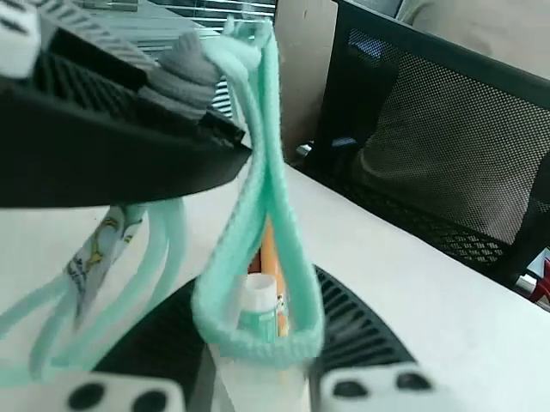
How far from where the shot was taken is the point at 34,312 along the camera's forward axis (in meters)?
0.296

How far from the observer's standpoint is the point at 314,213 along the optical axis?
484mm

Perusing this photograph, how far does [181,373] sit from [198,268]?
0.293 metres

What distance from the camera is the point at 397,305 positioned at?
1.268ft

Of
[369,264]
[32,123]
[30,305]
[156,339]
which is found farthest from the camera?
[369,264]

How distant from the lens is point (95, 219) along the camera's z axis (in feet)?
1.284

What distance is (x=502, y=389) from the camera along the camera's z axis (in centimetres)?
33.5

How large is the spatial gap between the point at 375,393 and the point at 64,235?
360 mm

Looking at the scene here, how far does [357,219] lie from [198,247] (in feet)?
0.684

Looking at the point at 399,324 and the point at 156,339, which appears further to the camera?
the point at 399,324

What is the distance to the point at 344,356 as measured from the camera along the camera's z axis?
0.284 ft

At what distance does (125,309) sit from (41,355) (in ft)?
0.210

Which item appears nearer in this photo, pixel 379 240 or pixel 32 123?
pixel 32 123

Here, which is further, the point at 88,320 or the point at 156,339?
the point at 88,320

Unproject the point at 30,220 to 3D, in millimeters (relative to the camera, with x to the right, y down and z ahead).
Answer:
(-227, 18, 369)

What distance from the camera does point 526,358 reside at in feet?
1.208

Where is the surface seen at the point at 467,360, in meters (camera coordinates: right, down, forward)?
(0.177, 0.143, 0.352)

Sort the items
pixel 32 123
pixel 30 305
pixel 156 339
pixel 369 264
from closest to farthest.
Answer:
1. pixel 32 123
2. pixel 156 339
3. pixel 30 305
4. pixel 369 264

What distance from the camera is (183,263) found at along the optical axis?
0.370 metres

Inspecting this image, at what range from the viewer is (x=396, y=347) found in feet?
0.286

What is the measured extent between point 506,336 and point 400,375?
383 mm

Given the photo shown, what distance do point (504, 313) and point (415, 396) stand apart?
1.347 ft

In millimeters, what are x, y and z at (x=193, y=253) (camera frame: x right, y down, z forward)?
(-76, 52, 384)
